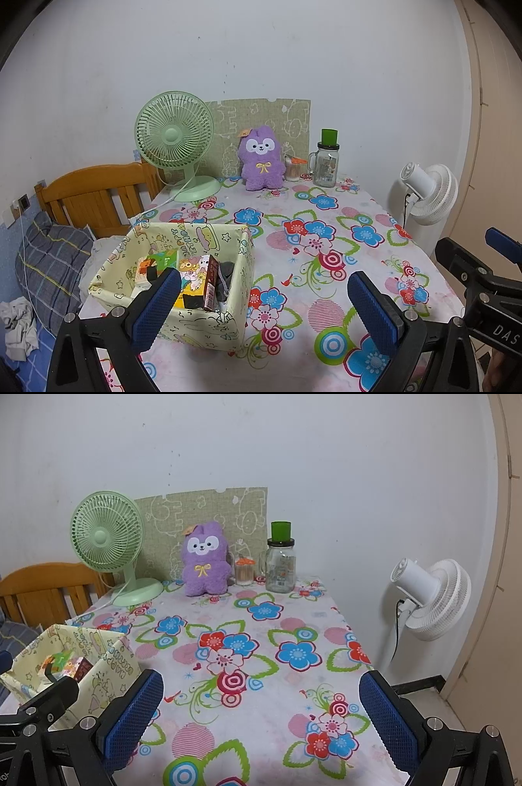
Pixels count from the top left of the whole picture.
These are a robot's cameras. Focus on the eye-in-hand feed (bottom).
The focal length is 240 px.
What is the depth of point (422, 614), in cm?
63.1
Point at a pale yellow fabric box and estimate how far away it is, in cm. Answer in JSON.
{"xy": [108, 680], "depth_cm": 25.3}
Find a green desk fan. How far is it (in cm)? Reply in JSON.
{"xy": [108, 537], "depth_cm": 47.9}
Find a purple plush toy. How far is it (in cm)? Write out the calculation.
Location: (207, 560)
Endpoints: (182, 563), (226, 556)
Span in the image = sqrt((226 - 182)**2 + (563 - 556)**2) = 45 px
True span ~ 12.5 cm
Distance = focal length * true span / span in the image = 240 * 12.5 / 45 = 66.7 cm
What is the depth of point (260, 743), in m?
0.26
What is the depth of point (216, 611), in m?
0.56
